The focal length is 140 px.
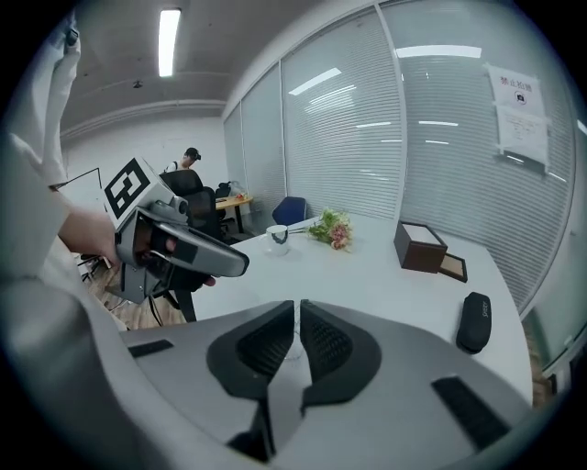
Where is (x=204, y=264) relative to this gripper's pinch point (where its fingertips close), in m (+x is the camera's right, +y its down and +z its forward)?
(-0.091, -0.020, 0.023)

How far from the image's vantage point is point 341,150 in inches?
35.43

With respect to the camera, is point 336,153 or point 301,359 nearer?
point 301,359

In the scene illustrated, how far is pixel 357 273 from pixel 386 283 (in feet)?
0.284

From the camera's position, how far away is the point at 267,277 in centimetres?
38.2

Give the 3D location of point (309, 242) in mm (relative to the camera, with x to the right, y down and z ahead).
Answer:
(49, 37, 570)

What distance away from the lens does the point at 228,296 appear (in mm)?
314

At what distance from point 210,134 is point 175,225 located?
12.588ft

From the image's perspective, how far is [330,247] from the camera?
527 millimetres

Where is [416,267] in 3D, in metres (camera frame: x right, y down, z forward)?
(0.367, 0.104, 0.345)

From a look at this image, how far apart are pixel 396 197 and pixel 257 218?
6.812 ft

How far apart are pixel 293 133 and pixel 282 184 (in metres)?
0.568

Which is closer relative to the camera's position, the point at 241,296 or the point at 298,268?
the point at 241,296

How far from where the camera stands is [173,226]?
0.130m

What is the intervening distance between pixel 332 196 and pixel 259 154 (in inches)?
52.77

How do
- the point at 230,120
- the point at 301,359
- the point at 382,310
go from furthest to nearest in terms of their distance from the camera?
the point at 230,120
the point at 382,310
the point at 301,359

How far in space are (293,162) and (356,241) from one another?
3.654 feet

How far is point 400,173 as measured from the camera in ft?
2.168

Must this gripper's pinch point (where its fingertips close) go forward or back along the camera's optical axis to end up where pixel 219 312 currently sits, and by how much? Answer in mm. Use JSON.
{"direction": "forward", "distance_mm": 158}

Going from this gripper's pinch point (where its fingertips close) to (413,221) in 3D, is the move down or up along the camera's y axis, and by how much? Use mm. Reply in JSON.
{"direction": "up", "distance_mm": 127}

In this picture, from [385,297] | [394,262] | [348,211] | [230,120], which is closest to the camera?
[385,297]

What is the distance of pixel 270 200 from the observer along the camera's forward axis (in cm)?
185.8

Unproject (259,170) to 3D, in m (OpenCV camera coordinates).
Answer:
(-0.561, -0.923, 1.867)

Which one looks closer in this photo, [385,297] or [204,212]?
[385,297]

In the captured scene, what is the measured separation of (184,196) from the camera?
78.5cm

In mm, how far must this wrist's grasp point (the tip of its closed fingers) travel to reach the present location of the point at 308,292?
240

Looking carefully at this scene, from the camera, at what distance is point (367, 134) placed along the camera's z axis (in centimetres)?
72.6
